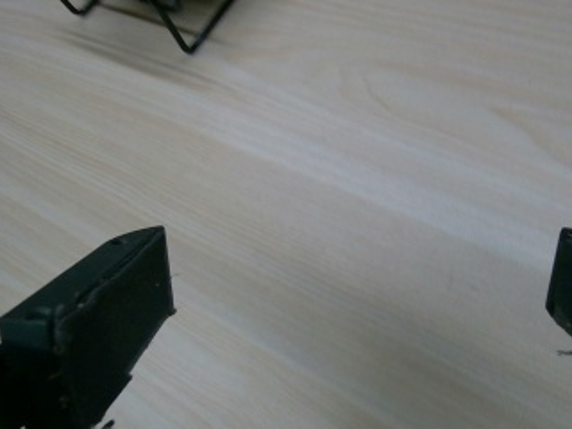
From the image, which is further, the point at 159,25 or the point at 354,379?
the point at 159,25

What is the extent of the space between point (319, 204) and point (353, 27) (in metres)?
0.115

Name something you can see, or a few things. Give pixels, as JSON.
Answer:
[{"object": "black wire rack", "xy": [179, 25]}]

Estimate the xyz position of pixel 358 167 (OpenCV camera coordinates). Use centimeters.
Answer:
(3.6, -2.3, 18.9)

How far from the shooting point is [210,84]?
0.237 m

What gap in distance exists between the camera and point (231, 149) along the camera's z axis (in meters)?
0.214

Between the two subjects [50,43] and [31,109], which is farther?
[50,43]

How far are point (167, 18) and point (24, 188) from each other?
0.430ft

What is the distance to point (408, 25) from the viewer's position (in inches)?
8.46

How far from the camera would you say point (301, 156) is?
0.200 meters

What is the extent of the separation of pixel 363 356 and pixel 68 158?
20.4 cm

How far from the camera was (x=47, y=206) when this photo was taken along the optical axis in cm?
23.3

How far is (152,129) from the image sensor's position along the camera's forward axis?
0.235m

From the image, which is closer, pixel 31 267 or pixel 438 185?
pixel 438 185

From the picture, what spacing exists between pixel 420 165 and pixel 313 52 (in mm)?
97

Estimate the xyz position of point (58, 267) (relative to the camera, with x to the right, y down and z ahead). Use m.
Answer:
(-0.118, 0.028, 0.214)

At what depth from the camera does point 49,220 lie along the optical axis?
22.8 centimetres

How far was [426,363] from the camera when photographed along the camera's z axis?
0.486ft
